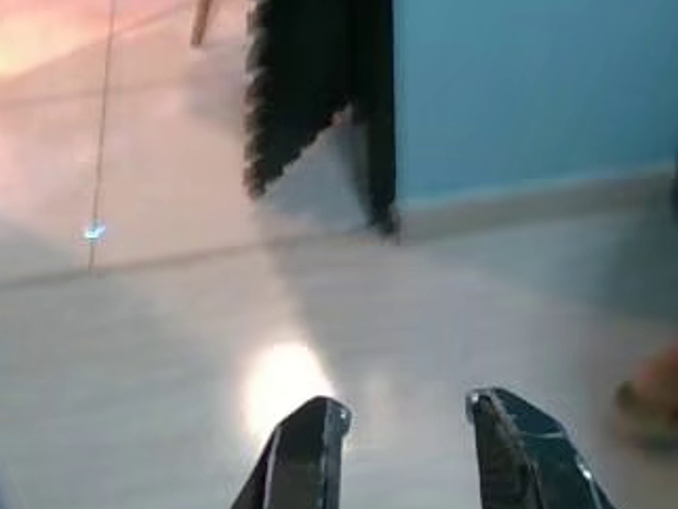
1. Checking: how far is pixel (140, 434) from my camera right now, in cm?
96.6 cm.
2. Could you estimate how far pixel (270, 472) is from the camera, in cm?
About 8.5 cm.
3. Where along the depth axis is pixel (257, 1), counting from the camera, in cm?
Somewhere near 101.3 cm.
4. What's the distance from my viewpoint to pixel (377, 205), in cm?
Approximately 114.9 cm.
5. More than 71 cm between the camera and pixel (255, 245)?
Yep
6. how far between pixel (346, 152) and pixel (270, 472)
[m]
It comes to 1.224 m.
